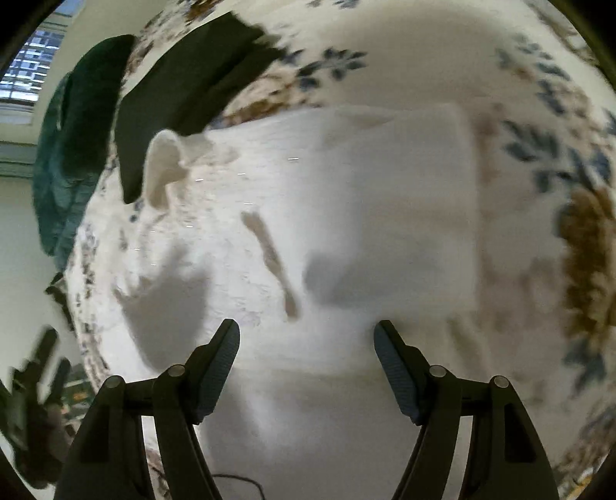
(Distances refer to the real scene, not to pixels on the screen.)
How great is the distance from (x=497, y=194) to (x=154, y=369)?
21.34 inches

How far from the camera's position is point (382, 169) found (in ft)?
0.596

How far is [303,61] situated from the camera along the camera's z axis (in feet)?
0.709

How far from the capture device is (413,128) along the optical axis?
0.173m

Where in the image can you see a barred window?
[27,61]

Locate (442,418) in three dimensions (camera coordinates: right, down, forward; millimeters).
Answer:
(41, 46, 50)

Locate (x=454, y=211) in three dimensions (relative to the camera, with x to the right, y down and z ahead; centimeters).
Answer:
(12.4, -4.4, 16.4)

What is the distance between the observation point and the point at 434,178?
0.550 ft

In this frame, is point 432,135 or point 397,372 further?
point 432,135

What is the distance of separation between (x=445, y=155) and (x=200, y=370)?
8.97 inches

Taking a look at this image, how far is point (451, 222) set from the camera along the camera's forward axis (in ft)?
0.541

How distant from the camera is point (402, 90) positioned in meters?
0.176

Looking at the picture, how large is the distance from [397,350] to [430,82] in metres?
0.253

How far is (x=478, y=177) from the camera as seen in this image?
0.156 m

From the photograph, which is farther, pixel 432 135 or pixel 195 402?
pixel 432 135

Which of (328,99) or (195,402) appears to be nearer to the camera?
(195,402)

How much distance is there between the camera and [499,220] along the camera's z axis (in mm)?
150
